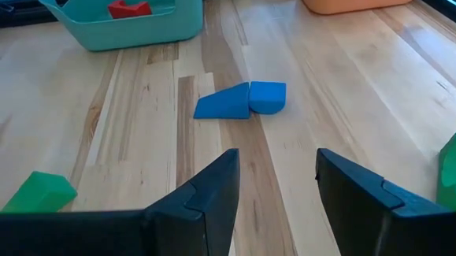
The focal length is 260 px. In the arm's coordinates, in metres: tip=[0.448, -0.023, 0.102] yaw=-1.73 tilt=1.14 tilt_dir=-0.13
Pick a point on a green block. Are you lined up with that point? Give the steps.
Green block: at (46, 192)
Spot straight below the gripper: (280, 244)
Offset right in the picture ≈ -0.180 m
Offset up in the picture ≈ 0.032 m
Picture right, in the arm's axes = (cos(yaw), sin(yaw)) = (cos(-1.73), sin(-1.73)) = (-0.159, -0.987)
Picture up, in the arm's axes = (-sin(yaw), cos(yaw)) = (0.987, -0.159)
Move = offset right × picture right + offset up × picture up = -0.180 × (-0.159, -0.987) + 0.032 × (0.987, -0.159) = (0.060, 0.173) m
Target = tip + move = (0.448, -0.023) + (0.060, 0.173) = (0.508, 0.150) m
Length of the move = √(0.060² + 0.173²) = 0.183 m
Lined up (within 0.02 m)? 0.183 ≥ 0.02, so no
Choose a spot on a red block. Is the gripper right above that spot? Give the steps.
Red block: at (121, 11)
Spot straight below the gripper: (280, 244)
Offset right in the picture ≈ -0.224 m
Offset up in the picture ≈ 0.324 m
Picture right, in the arm's axes = (cos(yaw), sin(yaw)) = (cos(-1.73), sin(-1.73)) = (-0.159, -0.987)
Picture up, in the arm's axes = (-sin(yaw), cos(yaw)) = (0.987, -0.159)
Move = offset right × picture right + offset up × picture up = -0.224 × (-0.159, -0.987) + 0.324 × (0.987, -0.159) = (0.355, 0.170) m
Target = tip + move = (0.448, -0.023) + (0.355, 0.170) = (0.803, 0.147) m
Length of the move = √(0.355² + 0.170²) = 0.394 m
Lined up (within 0.02 m)? 0.394 ≥ 0.02, so no
